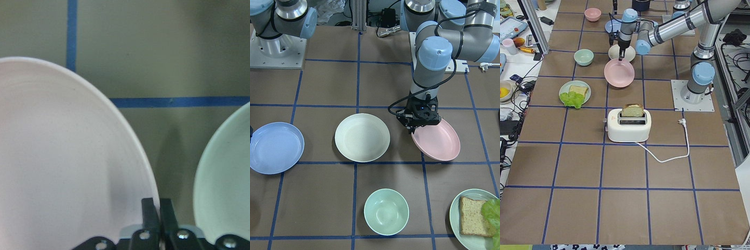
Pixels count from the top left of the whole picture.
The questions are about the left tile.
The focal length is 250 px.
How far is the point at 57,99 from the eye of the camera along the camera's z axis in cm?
19.4

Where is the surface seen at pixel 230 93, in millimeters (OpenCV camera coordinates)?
(102, -30, 238)

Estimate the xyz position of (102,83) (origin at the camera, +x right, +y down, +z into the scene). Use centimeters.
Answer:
(-2.2, -4.0, 24.4)

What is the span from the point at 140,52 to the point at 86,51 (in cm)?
5.3

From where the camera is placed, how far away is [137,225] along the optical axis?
13.1 centimetres

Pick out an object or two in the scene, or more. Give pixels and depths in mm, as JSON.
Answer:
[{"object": "pink plate", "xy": [44, 166], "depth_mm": 205}]

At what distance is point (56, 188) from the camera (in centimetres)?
20.2

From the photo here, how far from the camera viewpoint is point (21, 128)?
0.21 m

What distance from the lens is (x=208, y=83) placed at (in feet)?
0.78

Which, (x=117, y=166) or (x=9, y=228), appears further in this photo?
(x=9, y=228)

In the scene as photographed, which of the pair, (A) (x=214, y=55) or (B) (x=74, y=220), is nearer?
(B) (x=74, y=220)

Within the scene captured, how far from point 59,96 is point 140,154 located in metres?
0.08

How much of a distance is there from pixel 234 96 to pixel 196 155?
67 millimetres

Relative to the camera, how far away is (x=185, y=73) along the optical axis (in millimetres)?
240

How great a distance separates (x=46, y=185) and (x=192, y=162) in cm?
13.4

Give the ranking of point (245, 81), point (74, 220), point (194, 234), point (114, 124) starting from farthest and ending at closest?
point (245, 81) → point (74, 220) → point (114, 124) → point (194, 234)

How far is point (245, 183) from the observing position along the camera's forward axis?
0.746 feet

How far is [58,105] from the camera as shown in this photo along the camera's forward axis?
195mm
